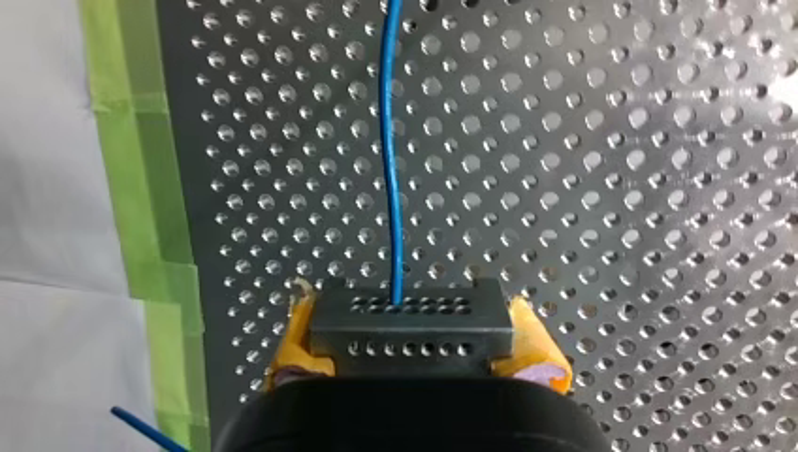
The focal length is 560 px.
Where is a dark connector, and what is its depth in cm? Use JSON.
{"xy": [411, 317], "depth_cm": 11.7}
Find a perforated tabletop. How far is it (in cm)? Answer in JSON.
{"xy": [610, 189], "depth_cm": 28.4}
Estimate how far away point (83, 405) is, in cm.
41.4
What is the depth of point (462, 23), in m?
0.28
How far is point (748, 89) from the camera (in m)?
0.26
